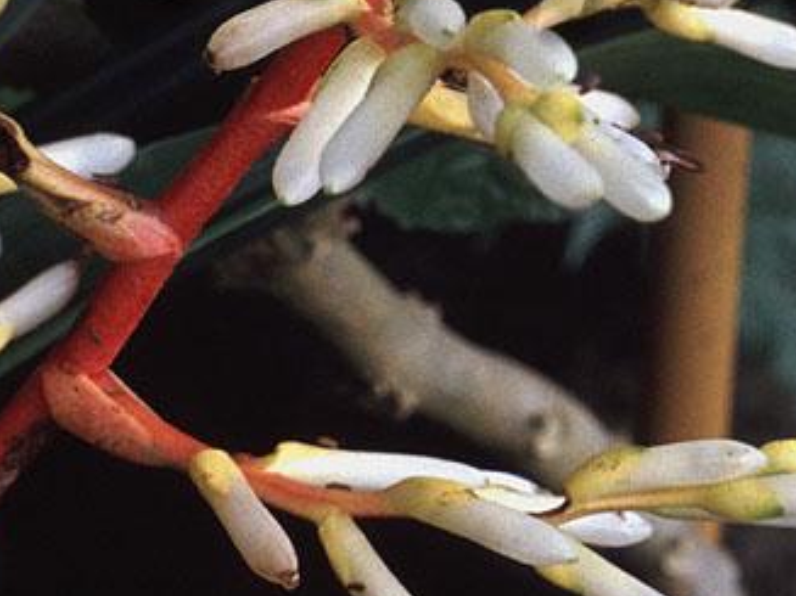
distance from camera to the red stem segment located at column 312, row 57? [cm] 26 cm
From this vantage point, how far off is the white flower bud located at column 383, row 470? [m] 0.26 m
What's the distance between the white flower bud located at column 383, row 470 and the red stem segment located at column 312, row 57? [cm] 4 cm
